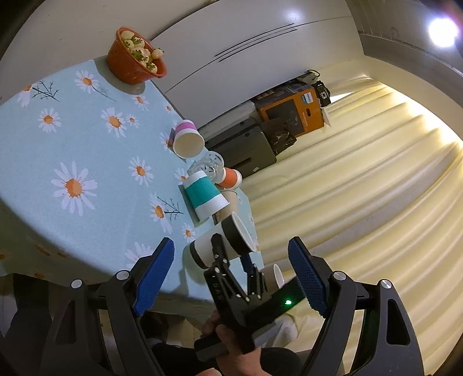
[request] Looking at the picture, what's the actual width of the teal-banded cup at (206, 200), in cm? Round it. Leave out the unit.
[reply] 6
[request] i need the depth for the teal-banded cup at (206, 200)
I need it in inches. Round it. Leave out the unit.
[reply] 14
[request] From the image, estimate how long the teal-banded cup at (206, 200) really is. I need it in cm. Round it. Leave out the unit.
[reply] 9
